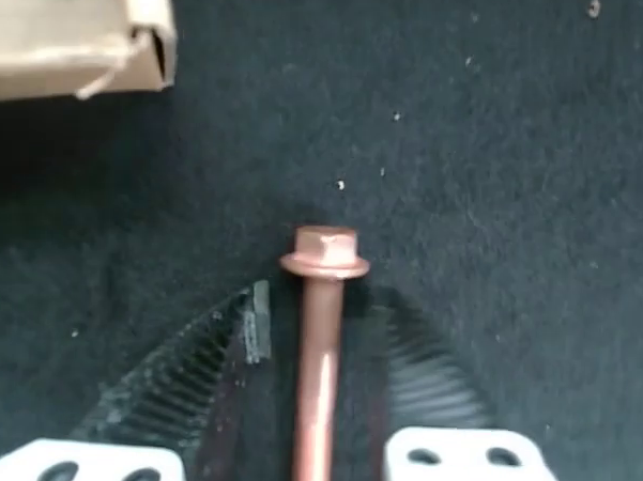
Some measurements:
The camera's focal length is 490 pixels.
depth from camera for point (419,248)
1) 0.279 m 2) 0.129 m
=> 2
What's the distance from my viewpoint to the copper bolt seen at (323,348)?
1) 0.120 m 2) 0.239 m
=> 1
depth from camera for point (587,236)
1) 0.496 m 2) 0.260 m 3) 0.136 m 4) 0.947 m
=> 3
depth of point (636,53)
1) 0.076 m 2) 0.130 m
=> 2
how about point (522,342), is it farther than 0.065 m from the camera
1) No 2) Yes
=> 2
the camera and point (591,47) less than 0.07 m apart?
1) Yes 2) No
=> 2
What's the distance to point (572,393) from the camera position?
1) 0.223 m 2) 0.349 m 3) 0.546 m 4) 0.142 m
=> 4
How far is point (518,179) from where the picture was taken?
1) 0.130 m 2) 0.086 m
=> 1
